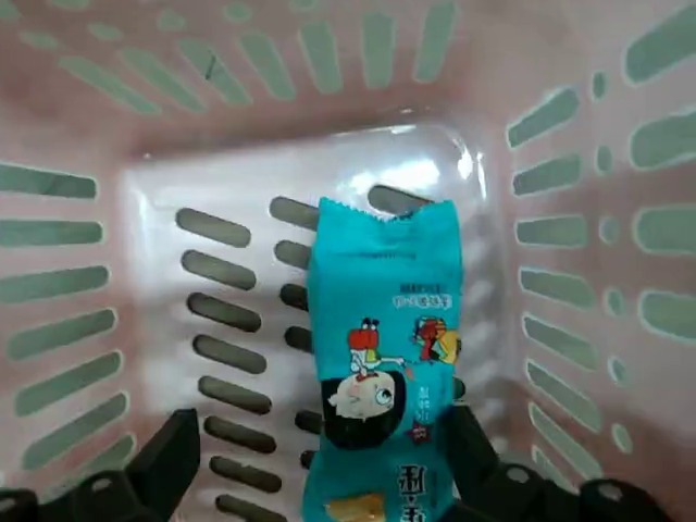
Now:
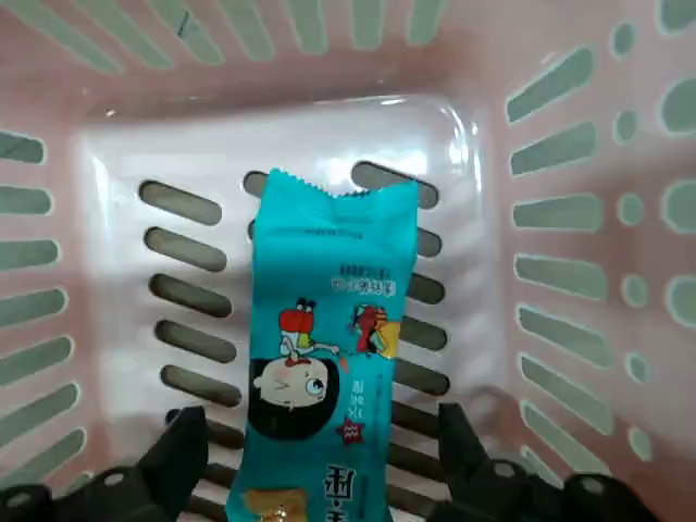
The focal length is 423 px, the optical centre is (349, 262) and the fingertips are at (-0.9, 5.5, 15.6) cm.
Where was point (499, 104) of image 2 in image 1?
[501, 131]
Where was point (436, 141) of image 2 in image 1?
[443, 165]
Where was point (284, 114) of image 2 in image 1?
[302, 145]
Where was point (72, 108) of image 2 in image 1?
[116, 147]
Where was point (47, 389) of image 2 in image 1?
[100, 400]
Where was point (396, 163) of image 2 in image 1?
[409, 186]
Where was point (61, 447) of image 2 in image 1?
[113, 451]
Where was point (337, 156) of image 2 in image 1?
[355, 181]
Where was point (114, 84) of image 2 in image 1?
[153, 125]
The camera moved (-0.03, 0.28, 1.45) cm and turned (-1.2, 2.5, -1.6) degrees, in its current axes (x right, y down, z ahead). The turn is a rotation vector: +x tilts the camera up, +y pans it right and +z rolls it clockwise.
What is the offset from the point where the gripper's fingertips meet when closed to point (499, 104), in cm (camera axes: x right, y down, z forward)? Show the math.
Same point in image 1: (501, 131)
Lens distortion: small
Without the rotation = (501, 131) rotated by (1.2, -2.5, 1.6) degrees = (485, 127)
Shift in y = 127 - 104 = 23 px
Pixels from centre = 127 - 262 = -135 px
Depth = (focal length * move down - pixels from centre * move ahead) / shift = (423 * 0.28 - (-135) * 1.45) / 23 = (118.44 - (-195.75)) / 23 = 314.19 / 23 = 13.7 cm
Right of the camera = (x - centre x) * depth / focal length = (499 - 349) * 13.7 / 423 = 4.9 cm
Down from the camera = (y - centre y) * depth / focal length = (104 - 262) * 13.7 / 423 = -5.1 cm
Offset = (right, down, depth) - fingertips = (4.9, -5.1, 13.7) - (-0.9, 5.5, 15.6) = (5.8, -10.6, -1.9) cm
Between the fingers? no
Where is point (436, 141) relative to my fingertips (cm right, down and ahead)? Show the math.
Same point in image 1: (443, 165)
Lens distortion: small
Without the rotation = (443, 165) rotated by (1.2, -2.5, 1.6) degrees = (427, 159)
Shift in y = 159 - 141 = 18 px
Pixels from centre = 159 - 262 = -103 px
Depth = (focal length * move down - pixels from centre * move ahead) / shift = (423 * 0.28 - (-103) * 1.45) / 18 = (118.44 - (-149.35)) / 18 = 267.79 / 18 = 14.9 cm
Right of the camera = (x - centre x) * depth / focal length = (436 - 349) * 14.9 / 423 = 3.1 cm
Down from the camera = (y - centre y) * depth / focal length = (141 - 262) * 14.9 / 423 = -4.3 cm
Offset = (right, down, depth) - fingertips = (3.1, -4.3, 14.9) - (-0.9, 5.5, 15.6) = (4.0, -9.8, -0.7) cm
Between the fingers? no
